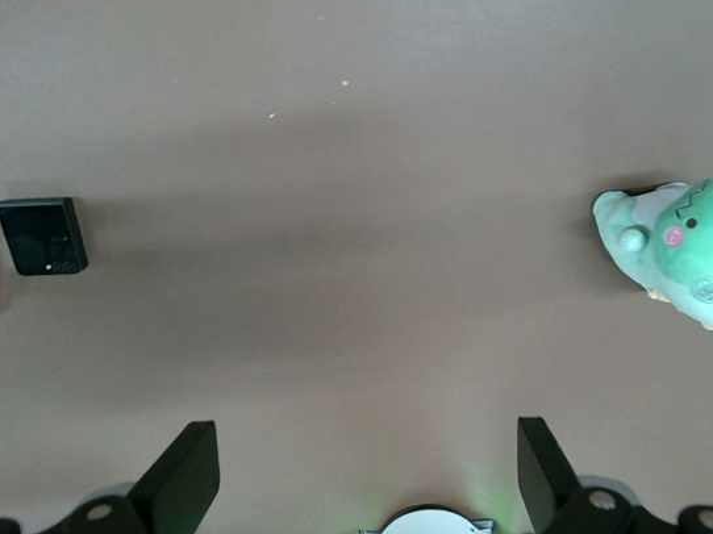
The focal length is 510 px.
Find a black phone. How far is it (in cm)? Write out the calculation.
Location: (40, 228)
Edges: (32, 198), (51, 274)
Apparent span = √((51 - 32)² + (274 - 198)²) = 78 px
Actual span ≈ 8.5 cm
Depth = focal length × actual span / apparent span = 510 × 8.5 / 78 = 55.6 cm
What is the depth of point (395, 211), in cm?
54.6
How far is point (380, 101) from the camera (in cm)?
50.6
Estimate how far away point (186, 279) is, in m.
0.571
